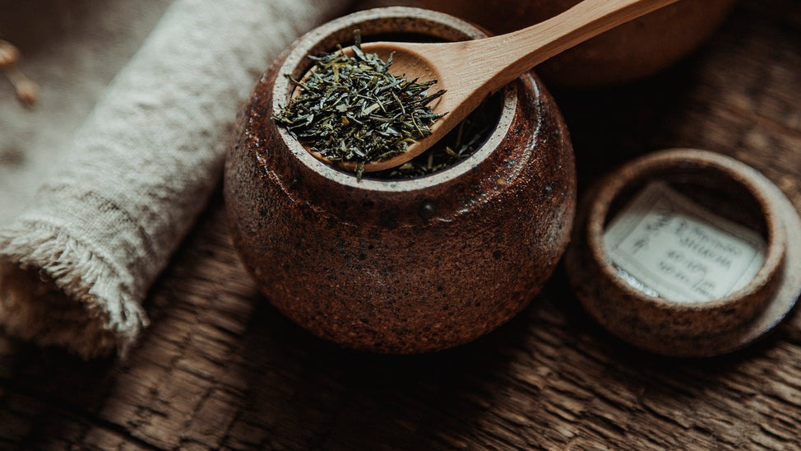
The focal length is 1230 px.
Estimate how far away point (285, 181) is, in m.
0.292
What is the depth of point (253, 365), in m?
0.336
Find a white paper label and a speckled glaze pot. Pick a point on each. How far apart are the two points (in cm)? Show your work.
White paper label: at (681, 247), depth ≈ 35.1 cm
Speckled glaze pot: at (401, 225), depth ≈ 28.5 cm
Difference across the image ≈ 7.8 cm
Depth difference = 35.1 - 28.5 = 6.6 cm
Straight-line distance = sqrt(difference across the image^2 + depth difference^2) = sqrt(7.8^2 + 6.6^2) = 10.2 cm
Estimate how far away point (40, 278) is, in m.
0.324
